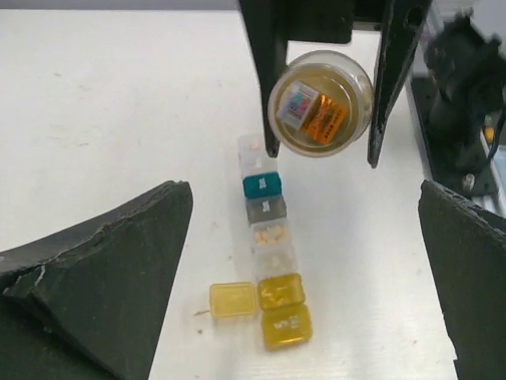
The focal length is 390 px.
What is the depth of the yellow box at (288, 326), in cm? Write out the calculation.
Physical span ≈ 4.1 cm
Opposite edges: (263, 331), (311, 322)
Span in pixels = sqrt((311 - 263)^2 + (331 - 322)^2) = 49 px
Distance = focal length * physical span / span in pixels = 390 * 4.1 / 49 = 32.6 cm
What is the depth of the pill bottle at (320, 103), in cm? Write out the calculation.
Physical span ≈ 4.1 cm
Opposite edges: (281, 78), (364, 131)
Span in pixels = sqrt((364 - 281)^2 + (131 - 78)^2) = 98 px
Distance = focal length * physical span / span in pixels = 390 * 4.1 / 98 = 16.3 cm
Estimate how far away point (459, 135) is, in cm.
46.2
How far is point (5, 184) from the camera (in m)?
0.442
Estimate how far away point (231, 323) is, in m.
0.354
